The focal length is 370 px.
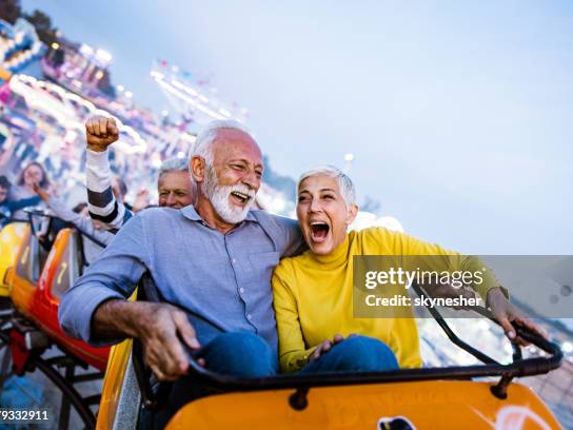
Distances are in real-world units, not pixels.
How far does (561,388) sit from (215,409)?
6.85 metres

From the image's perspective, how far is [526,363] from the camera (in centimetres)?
104

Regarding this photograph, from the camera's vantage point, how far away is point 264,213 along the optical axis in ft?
7.12

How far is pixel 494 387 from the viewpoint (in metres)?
1.12

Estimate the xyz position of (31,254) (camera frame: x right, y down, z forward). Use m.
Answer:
(-2.47, 0.38, 3.66)

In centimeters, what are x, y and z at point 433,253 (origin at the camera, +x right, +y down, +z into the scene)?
(78, 20, 195)

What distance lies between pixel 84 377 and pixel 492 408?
11.1 feet

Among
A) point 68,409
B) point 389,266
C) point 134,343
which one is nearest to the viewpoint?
point 134,343

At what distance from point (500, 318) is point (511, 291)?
317 millimetres

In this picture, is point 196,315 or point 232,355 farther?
point 196,315

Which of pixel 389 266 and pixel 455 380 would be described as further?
pixel 389 266

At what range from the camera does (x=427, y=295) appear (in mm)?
1902

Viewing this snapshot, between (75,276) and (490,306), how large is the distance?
2845mm

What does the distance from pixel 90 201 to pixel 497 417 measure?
102 inches

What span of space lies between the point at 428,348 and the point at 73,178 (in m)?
18.5

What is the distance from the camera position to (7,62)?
1725cm

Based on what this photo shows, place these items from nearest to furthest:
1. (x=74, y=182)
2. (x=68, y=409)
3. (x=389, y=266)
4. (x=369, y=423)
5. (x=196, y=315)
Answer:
(x=369, y=423) → (x=196, y=315) → (x=389, y=266) → (x=68, y=409) → (x=74, y=182)

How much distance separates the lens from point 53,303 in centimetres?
295

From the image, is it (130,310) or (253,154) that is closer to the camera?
(130,310)

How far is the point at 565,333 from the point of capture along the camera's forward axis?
19.6 ft

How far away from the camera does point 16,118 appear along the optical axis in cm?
1776

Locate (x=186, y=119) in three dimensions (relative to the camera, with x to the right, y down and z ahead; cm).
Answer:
(-912, -875, 3440)

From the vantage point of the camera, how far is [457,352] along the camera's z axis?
7048mm
